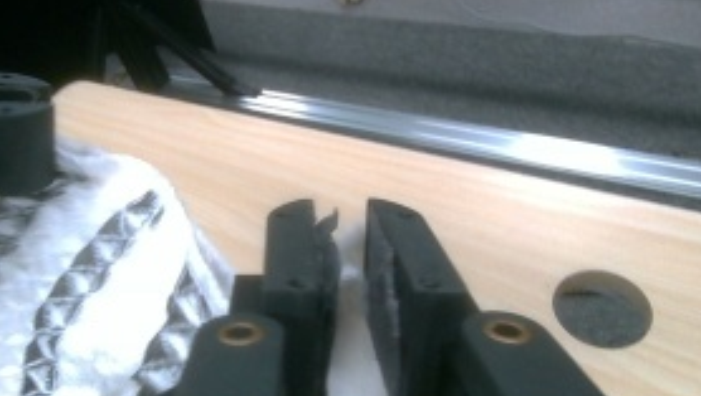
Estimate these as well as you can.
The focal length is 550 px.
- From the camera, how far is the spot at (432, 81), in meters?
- 1.449 m
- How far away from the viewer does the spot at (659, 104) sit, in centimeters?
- 127.4 cm
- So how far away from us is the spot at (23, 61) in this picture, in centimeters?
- 118.0 cm
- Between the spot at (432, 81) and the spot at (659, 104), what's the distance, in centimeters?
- 50.2 cm
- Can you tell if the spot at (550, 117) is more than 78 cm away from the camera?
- yep
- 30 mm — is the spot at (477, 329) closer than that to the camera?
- nope
